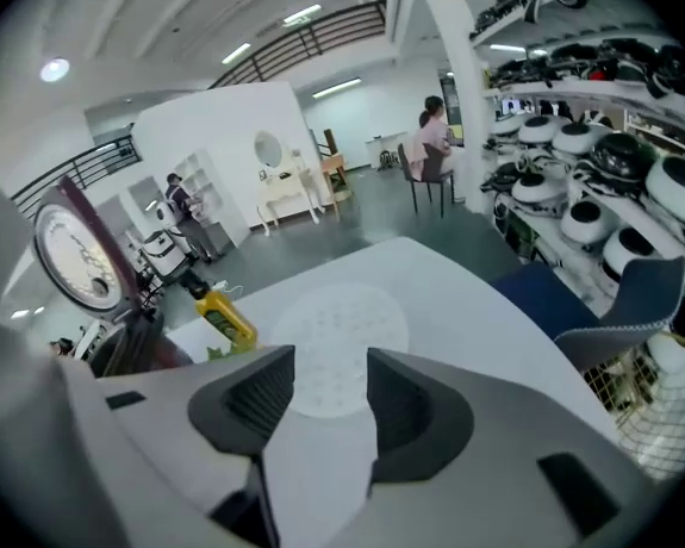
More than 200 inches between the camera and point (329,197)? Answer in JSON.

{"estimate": false}

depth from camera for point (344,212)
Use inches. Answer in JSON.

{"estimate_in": 102.5}

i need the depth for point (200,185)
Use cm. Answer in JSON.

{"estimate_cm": 260.5}

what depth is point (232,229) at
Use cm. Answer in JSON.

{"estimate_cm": 299.3}

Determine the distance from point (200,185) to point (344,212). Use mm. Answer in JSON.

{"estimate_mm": 2804}

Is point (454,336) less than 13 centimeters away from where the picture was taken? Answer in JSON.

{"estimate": false}

